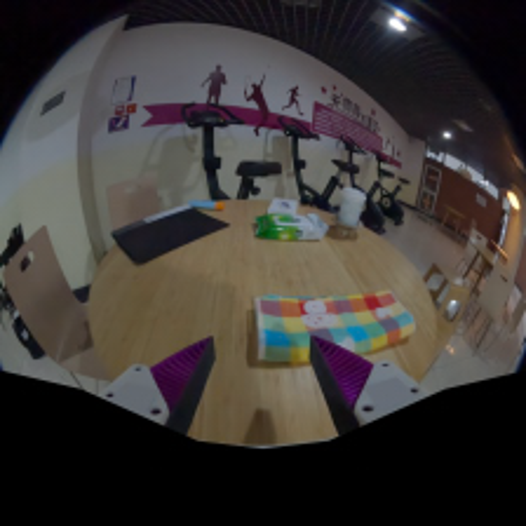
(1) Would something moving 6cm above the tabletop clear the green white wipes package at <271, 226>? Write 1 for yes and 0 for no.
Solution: 1
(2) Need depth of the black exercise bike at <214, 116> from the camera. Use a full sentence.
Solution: Seen from the camera, the black exercise bike at <214, 116> lies at a depth of 136.6cm.
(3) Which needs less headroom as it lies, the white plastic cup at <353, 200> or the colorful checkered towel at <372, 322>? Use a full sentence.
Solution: The one that's less tall is the colorful checkered towel.
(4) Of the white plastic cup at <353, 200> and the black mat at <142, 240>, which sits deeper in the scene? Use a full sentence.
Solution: In this photo, of the white plastic cup at <353, 200> and the black mat at <142, 240>, the more distant one is the white plastic cup.
